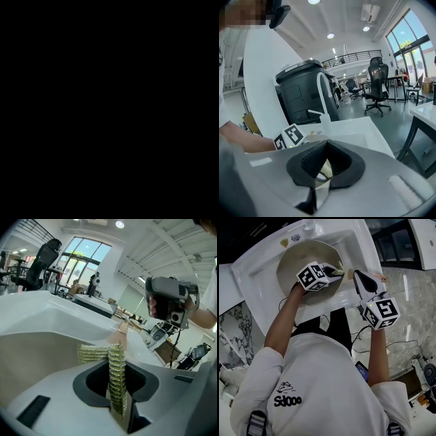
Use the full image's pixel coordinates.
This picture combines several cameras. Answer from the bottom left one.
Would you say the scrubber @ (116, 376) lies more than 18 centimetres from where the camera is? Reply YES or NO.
NO

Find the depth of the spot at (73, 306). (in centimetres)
Roughly 21.8 centimetres.

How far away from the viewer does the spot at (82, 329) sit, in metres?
It's roughly 0.195 metres from the lens.

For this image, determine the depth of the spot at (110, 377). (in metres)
Its depth is about 0.080 metres.

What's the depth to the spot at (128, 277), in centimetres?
Its depth is about 354.6 centimetres.

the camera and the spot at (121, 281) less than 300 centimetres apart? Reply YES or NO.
NO

